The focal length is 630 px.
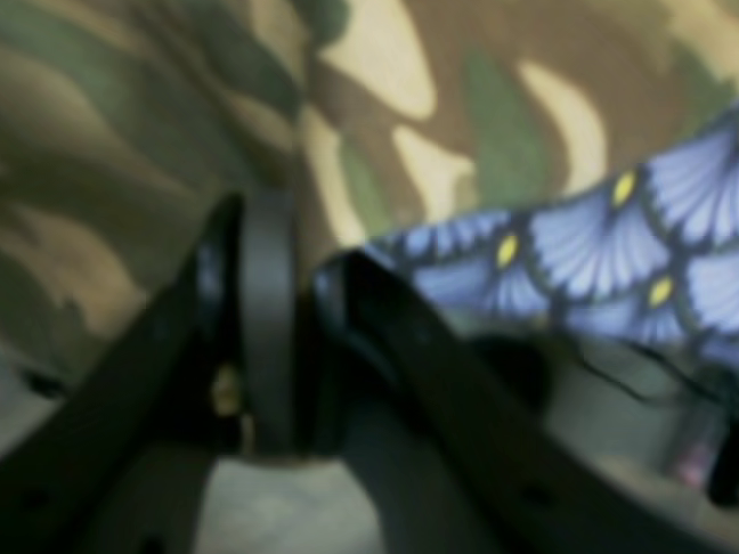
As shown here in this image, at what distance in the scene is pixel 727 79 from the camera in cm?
12.1

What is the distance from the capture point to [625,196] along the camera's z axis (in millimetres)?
139

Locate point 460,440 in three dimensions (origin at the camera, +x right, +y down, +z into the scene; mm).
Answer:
(9, 17, 67)

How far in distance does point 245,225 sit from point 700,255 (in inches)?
4.12

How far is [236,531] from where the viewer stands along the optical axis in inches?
42.53

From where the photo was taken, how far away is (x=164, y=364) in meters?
0.076

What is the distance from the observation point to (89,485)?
57mm

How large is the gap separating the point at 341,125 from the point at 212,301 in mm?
34

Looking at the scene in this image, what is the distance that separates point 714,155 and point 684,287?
0.097ft

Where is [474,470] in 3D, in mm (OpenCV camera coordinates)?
(10, 19, 63)

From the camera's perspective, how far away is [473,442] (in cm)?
6.7

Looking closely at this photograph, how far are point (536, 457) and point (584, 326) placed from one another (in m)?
0.092

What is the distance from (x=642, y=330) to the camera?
0.503 feet

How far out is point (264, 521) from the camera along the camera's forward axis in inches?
42.56

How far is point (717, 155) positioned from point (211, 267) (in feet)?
0.356

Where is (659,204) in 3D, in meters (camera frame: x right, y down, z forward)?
(0.060, -0.015, 0.141)

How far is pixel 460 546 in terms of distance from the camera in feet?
0.219
